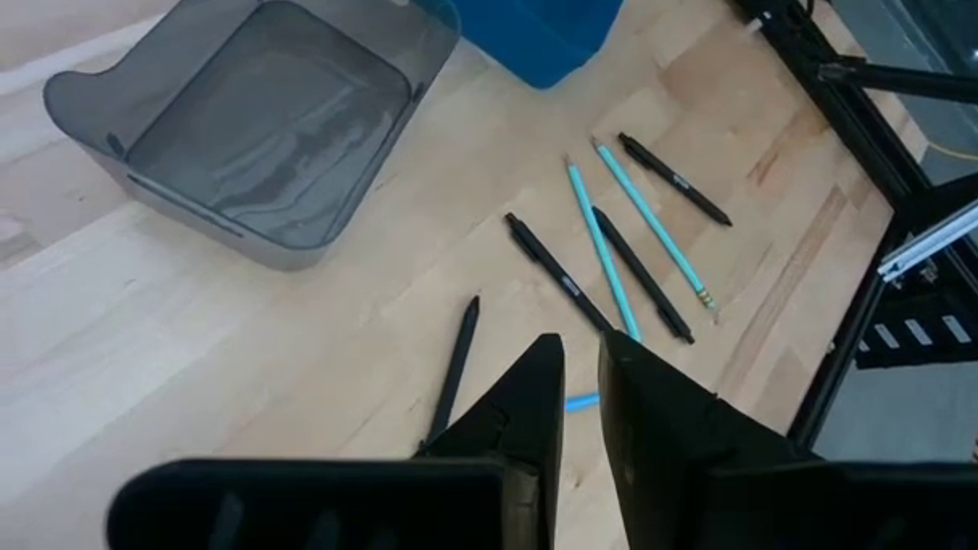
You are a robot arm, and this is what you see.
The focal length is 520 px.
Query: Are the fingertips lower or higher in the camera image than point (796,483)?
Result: Higher.
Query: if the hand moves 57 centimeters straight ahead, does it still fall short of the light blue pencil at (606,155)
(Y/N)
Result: N.
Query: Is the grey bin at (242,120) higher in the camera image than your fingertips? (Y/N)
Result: Y.
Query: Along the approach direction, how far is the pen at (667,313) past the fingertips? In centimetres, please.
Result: 30.8 centimeters.
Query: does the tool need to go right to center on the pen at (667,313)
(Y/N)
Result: Y.
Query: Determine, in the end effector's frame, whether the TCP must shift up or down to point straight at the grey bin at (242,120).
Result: Up.
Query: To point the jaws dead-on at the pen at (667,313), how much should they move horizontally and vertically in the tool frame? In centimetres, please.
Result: 11.4 centimeters right, 13.6 centimeters down.
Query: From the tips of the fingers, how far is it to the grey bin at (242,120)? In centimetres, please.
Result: 32.0 centimeters.
